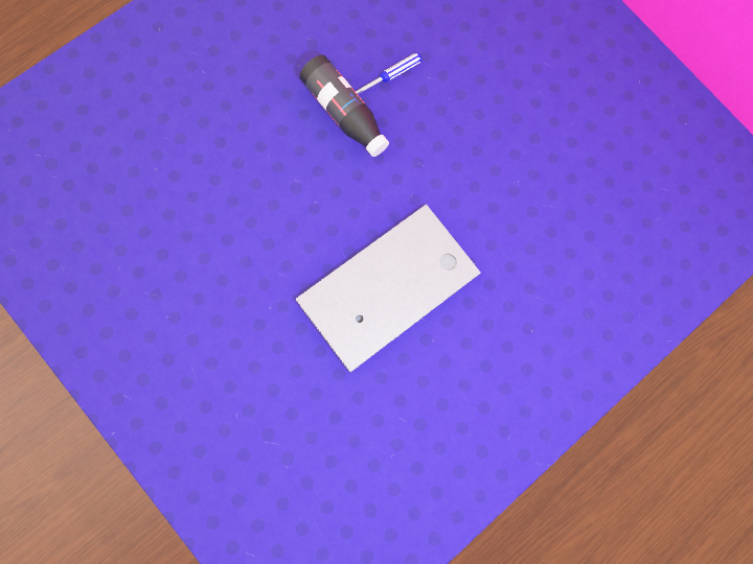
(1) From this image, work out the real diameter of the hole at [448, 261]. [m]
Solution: Roughly 0.023 metres.
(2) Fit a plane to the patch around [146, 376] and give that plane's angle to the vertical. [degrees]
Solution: Roughly 90°.
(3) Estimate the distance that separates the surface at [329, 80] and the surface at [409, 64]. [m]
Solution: Roughly 0.128 metres.
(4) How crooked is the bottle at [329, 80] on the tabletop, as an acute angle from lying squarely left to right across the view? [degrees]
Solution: Roughly 51°.
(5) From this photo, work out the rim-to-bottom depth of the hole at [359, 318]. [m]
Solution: Roughly 0.016 metres.
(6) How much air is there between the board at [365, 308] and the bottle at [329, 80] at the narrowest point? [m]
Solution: Roughly 0.098 metres.
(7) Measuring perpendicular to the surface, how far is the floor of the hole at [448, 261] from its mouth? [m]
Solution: Roughly 0.007 metres.
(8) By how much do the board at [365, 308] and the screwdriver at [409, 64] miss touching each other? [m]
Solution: Roughly 0.189 metres.
